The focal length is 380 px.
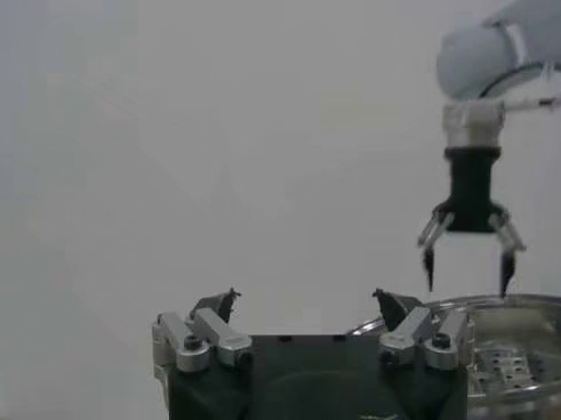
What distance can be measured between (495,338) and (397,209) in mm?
299

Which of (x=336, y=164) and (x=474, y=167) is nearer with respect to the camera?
(x=474, y=167)

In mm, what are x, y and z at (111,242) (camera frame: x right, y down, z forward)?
(-314, 60, 701)

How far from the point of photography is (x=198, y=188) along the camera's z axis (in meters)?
0.71

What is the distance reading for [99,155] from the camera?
69.3 centimetres

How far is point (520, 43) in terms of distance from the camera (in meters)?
0.40

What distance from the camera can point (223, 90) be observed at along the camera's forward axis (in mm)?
702

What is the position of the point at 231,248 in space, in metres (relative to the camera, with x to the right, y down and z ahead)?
(-0.093, 0.072, 0.713)

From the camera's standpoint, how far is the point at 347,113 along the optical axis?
2.363ft

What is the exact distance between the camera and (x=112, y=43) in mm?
682

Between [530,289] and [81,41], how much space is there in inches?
38.59

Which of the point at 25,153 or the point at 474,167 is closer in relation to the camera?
the point at 474,167

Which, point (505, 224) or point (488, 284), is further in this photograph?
point (488, 284)

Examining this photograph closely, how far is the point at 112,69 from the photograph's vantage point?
2.251 ft

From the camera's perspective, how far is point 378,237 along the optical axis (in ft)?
2.38

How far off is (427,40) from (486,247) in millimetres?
423

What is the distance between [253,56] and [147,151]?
0.26 meters

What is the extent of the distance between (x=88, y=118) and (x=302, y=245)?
458 millimetres

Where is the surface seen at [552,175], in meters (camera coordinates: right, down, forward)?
(0.555, -0.071, 0.751)

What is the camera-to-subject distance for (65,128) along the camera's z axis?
27.00 inches

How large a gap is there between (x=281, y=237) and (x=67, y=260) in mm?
399
